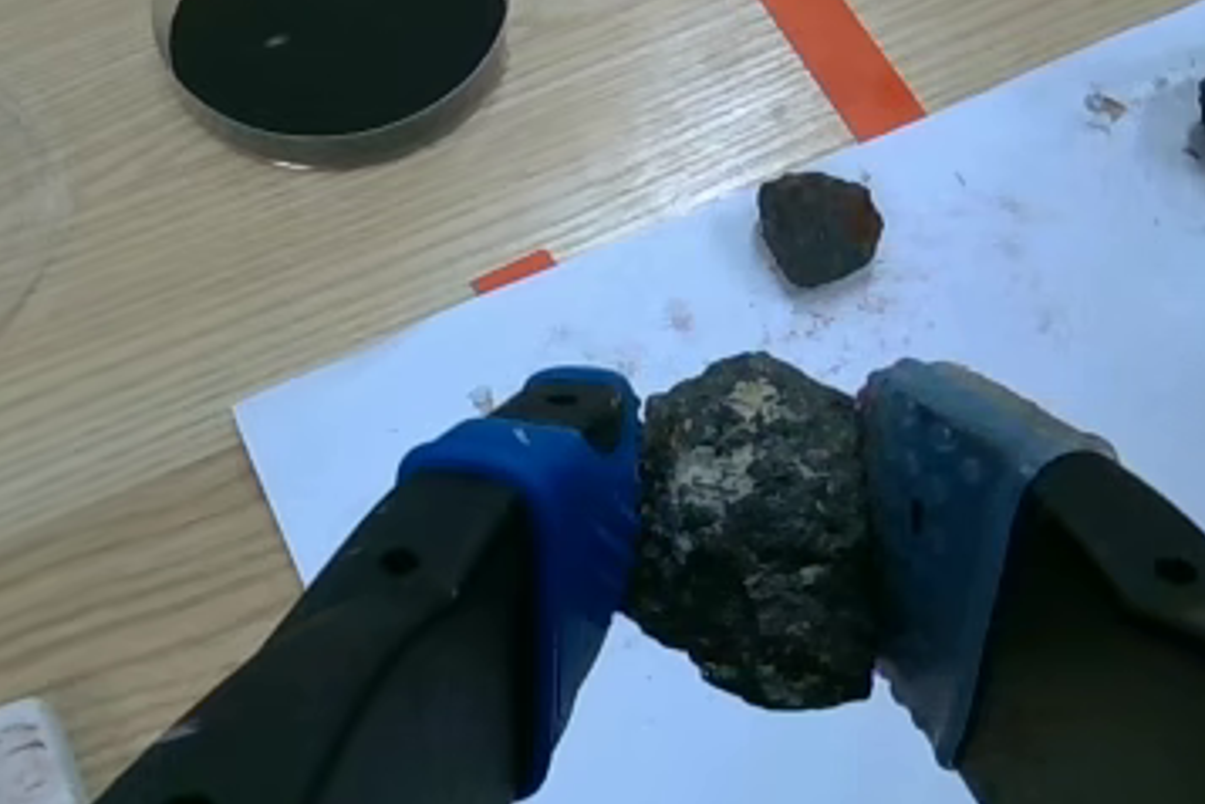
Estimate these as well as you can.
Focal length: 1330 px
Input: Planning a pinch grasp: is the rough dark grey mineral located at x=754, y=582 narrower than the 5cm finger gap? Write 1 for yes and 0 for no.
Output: 1
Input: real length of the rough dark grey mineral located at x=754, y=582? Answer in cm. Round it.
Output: 4cm
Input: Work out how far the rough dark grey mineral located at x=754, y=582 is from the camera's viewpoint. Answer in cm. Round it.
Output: 14cm
